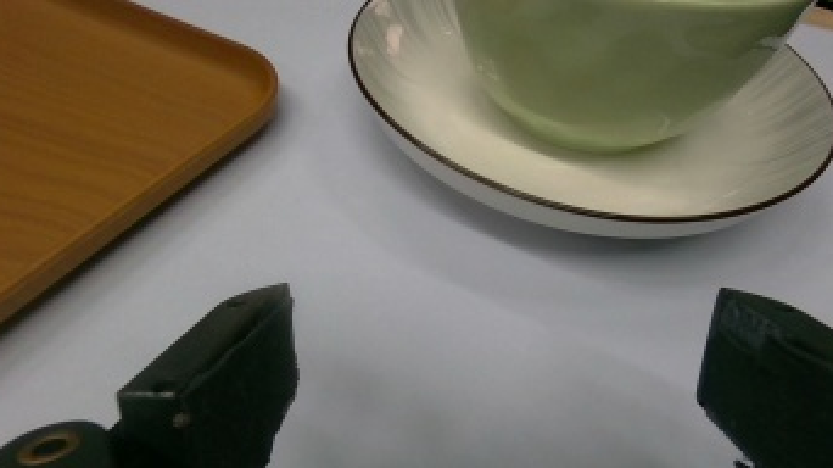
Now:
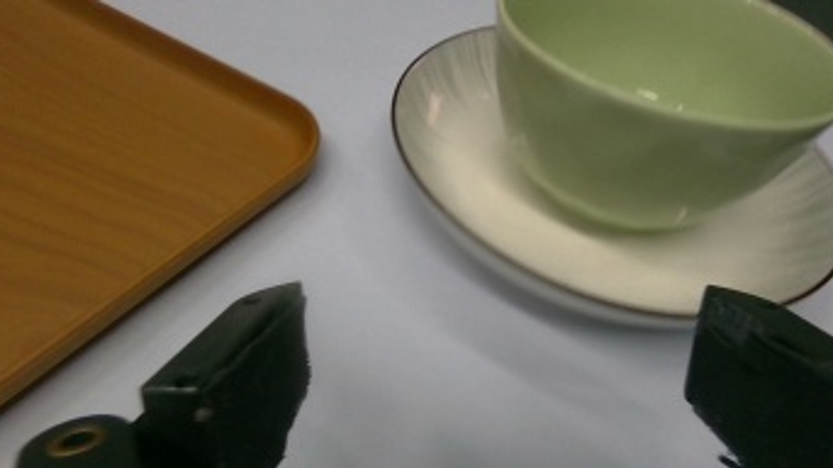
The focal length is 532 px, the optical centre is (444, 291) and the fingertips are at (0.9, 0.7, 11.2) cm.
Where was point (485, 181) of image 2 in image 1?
[456, 117]
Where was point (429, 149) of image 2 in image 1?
[394, 89]
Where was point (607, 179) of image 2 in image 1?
[577, 90]
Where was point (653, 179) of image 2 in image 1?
[625, 83]
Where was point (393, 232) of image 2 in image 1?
[362, 173]
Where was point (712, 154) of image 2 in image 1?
[679, 48]
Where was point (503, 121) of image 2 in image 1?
[468, 55]
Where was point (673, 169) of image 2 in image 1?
[644, 69]
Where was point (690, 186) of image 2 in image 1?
[664, 90]
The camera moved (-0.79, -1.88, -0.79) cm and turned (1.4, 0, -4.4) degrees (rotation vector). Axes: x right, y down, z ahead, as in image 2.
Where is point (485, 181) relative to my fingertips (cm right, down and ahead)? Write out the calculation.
Same point in image 1: (456, 117)
Lens distortion: small
Without the rotation = (456, 117) rotated by (-1.4, 0, 4.4) degrees = (469, 133)
Shift in y = 133 − 181 = -48 px
Pixels from centre = 133 − 291 = -158 px
Depth = (focal length × move down − pixels from centre × move ahead) / shift = (532 × (-1.88) − (-158) × (-0.79)) / (-48) = (-1000.16 − 124.82) / (-48) = -1124.98 / (-48) = 23.4 cm
Right of the camera = (x − centre x) × depth / focal length = (485 − 444) × 23.4 / 532 = 1.8 cm
Down from the camera = (y − centre y) × depth / focal length = (181 − 291) × 23.4 / 532 = -4.8 cm
From the fingertips = (right, down, depth) − fingertips = (1.8, -4.8, 23.4) − (0.9, 0.7, 11.2) = (0.9, -5.5, 12.2) cm
Between the fingers? no
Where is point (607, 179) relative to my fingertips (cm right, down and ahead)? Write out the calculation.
Same point in image 1: (577, 90)
Lens distortion: small
Without the rotation = (577, 90) rotated by (-1.4, 0, 4.4) degrees = (590, 115)
Shift in y = 115 − 179 = -64 px
Pixels from centre = 115 − 291 = -176 px
Depth = (focal length × move down − pixels from centre × move ahead) / shift = (532 × (-1.88) − (-176) × (-0.79)) / (-64) = (-1000.16 − 139.04) / (-64) = -1139.2 / (-64) = 17.8 cm
Right of the camera = (x − centre x) × depth / focal length = (607 − 444) × 17.8 / 532 = 5.5 cm
Down from the camera = (y − centre y) × depth / focal length = (179 − 291) × 17.8 / 532 = -3.7 cm
From the fingertips = (right, down, depth) − fingertips = (5.5, -3.7, 17.8) − (0.9, 0.7, 11.2) = (4.6, -4.4, 6.6) cm
Between the fingers? no
